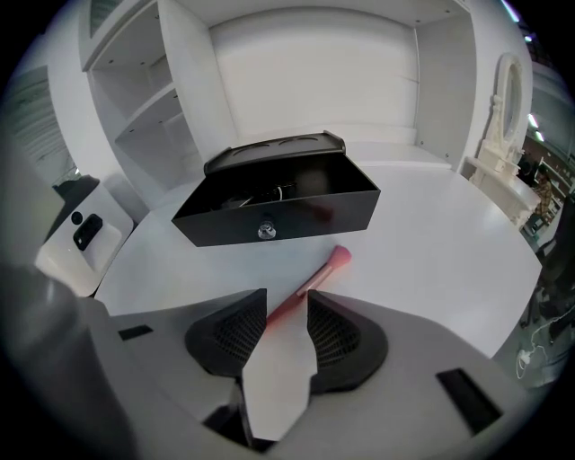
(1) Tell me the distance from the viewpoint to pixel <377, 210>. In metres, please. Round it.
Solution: 0.18 metres.
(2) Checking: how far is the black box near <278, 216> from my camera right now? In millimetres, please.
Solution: It's 138 millimetres away.
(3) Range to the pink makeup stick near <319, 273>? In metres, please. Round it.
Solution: Close to 0.12 metres.
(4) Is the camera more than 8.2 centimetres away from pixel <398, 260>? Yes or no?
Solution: yes
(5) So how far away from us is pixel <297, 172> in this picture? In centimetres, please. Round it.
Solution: I'd estimate 22 centimetres.
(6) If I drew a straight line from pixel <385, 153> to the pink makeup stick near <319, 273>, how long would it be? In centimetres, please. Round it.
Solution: I'd say 41 centimetres.
